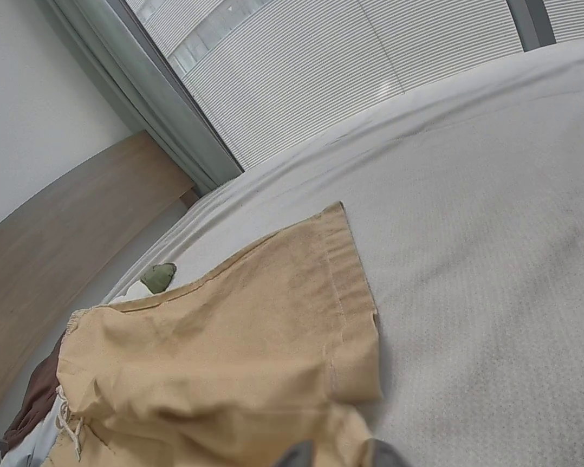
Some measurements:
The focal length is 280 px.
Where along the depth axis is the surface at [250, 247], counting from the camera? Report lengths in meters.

0.345 m.

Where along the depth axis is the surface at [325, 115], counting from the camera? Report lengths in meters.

1.161 m.

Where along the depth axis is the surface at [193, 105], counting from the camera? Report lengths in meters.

1.346 m.

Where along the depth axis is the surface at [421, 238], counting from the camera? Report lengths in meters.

0.175 m.

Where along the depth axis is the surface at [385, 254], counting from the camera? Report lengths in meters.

0.183 m.

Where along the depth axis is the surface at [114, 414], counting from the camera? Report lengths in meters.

0.166 m.

